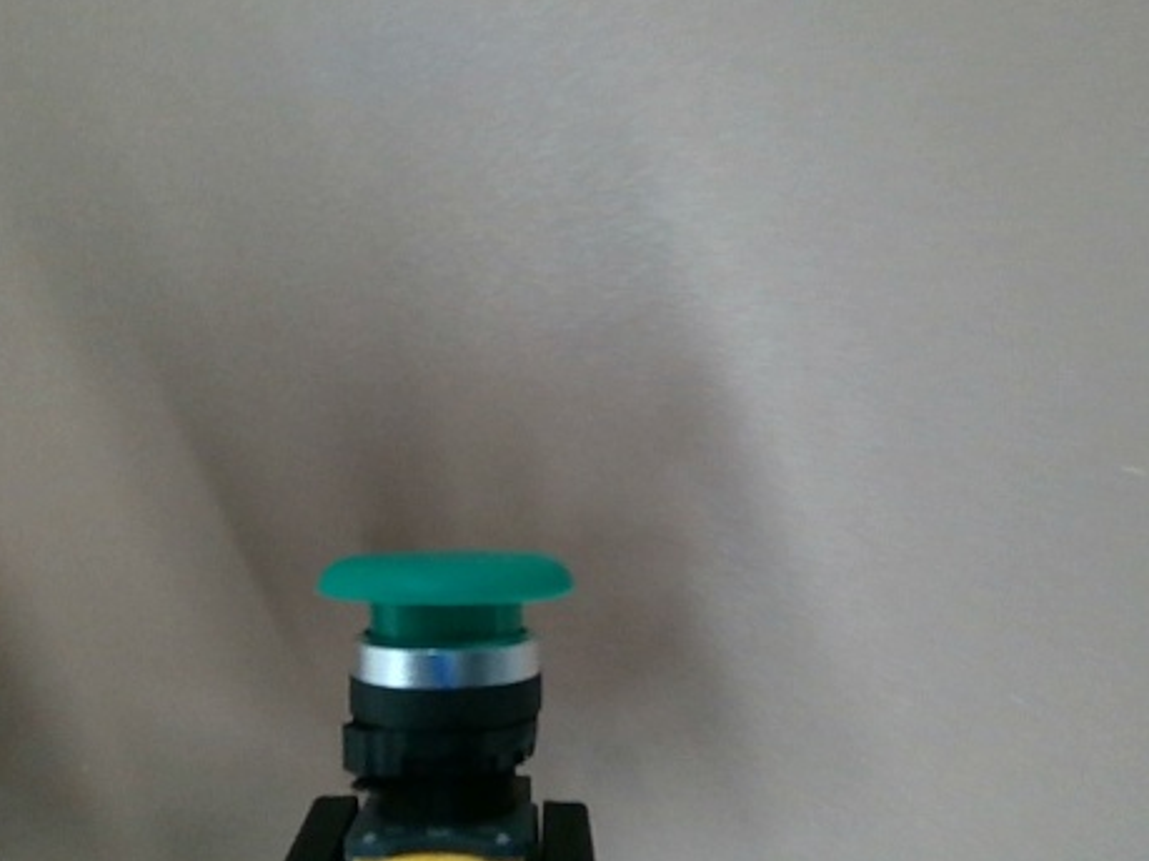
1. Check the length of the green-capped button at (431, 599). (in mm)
Approximately 29mm.
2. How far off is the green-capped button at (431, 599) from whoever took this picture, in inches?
About 5in from the camera.
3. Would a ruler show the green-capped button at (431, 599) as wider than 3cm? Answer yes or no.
No
